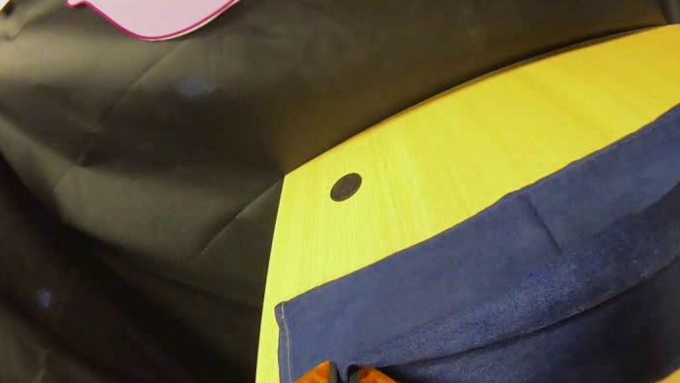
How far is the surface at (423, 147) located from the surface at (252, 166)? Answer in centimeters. 32.3
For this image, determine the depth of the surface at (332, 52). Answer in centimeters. 43.4
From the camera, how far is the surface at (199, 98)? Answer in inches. 18.0
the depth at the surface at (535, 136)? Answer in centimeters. 33.5
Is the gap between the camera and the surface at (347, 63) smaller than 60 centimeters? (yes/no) yes
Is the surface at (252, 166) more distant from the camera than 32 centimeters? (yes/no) yes
